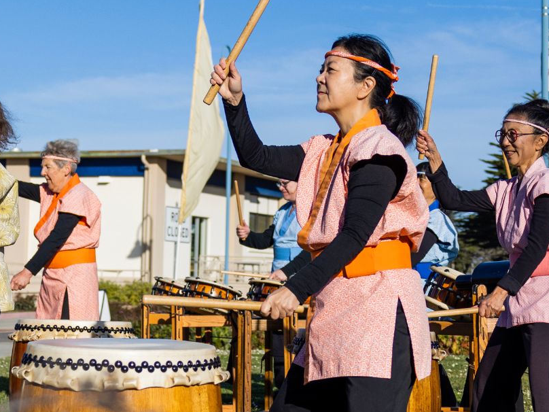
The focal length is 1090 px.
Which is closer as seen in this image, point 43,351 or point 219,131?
point 43,351

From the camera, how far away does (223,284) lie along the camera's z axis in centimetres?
765

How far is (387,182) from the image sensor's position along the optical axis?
3.36 metres

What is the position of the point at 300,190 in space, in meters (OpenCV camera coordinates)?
(0.09, -0.05, 3.74)

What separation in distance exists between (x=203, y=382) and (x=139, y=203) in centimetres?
3060

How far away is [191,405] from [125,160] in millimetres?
30989

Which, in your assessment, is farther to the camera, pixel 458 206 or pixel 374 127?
pixel 458 206

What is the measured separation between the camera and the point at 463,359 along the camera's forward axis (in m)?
15.0

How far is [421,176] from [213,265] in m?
31.0

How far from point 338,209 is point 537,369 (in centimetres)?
182

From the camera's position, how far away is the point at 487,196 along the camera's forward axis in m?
5.49

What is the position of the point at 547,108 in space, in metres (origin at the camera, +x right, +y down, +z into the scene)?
(1.27, -0.46, 5.34)

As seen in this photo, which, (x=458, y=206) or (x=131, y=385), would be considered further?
(x=458, y=206)

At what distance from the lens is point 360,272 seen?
11.4ft

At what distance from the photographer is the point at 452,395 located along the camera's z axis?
819 centimetres

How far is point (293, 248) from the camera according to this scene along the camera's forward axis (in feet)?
25.9

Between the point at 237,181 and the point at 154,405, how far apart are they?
6.48 metres

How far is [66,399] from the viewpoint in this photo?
10.2 feet

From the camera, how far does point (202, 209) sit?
37.5m

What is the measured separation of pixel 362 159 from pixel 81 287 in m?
3.39

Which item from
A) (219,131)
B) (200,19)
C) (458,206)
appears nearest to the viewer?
(458,206)

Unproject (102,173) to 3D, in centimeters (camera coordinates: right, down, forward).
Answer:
(-545, -103, 3429)

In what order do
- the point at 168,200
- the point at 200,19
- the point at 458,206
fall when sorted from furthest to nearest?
the point at 168,200 → the point at 200,19 → the point at 458,206
